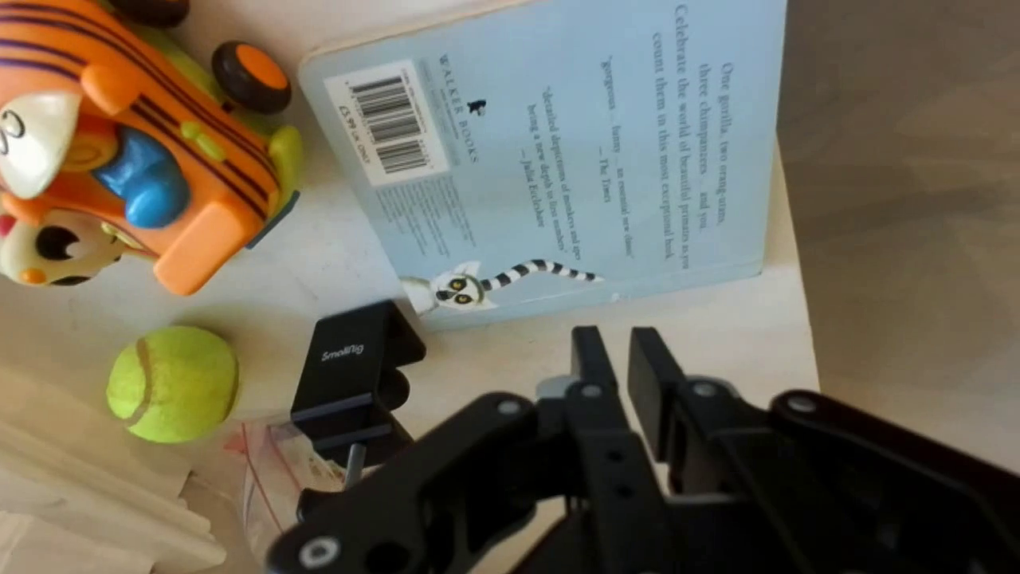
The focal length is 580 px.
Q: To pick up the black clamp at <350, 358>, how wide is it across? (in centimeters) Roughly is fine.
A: 6
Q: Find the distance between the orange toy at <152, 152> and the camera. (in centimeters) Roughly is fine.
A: 20
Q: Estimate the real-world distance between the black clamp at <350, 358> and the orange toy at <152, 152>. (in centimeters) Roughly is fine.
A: 14
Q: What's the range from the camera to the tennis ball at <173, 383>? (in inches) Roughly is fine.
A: 12
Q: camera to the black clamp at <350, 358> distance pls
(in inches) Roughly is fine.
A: 12
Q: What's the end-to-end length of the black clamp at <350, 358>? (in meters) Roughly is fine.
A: 0.09
